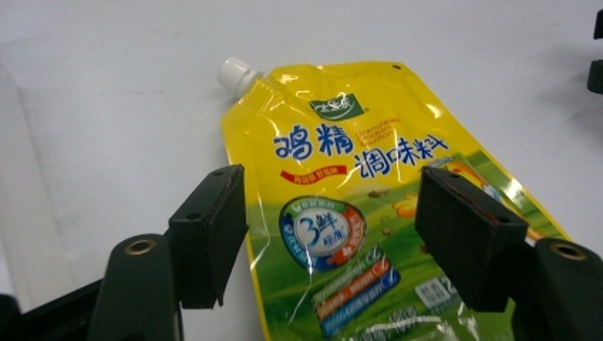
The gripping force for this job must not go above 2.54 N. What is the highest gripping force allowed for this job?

The highest gripping force allowed is 2.54 N.

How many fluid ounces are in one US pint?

16 US fluid ounces

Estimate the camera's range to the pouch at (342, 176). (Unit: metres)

roughly 0.170 m

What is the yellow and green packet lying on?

The packet is lying on a plain white surface.

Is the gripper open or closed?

The gripper is open.

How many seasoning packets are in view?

There is one seasoning packet in view.

